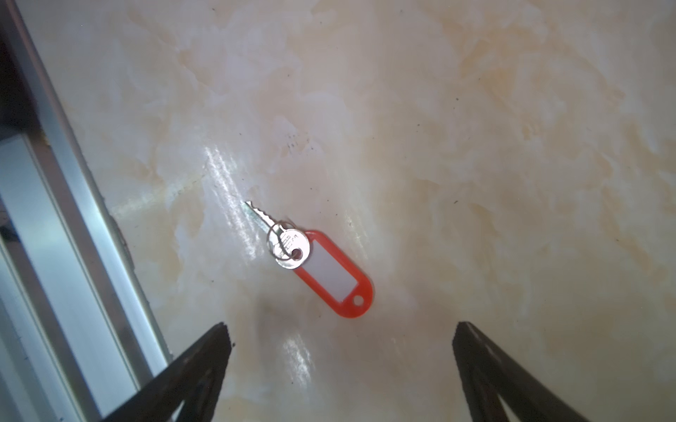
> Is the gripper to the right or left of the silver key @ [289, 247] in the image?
right
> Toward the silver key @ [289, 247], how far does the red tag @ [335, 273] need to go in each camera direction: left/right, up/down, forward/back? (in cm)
left by 2.3 cm; up by 1.3 cm; back by 0.2 cm
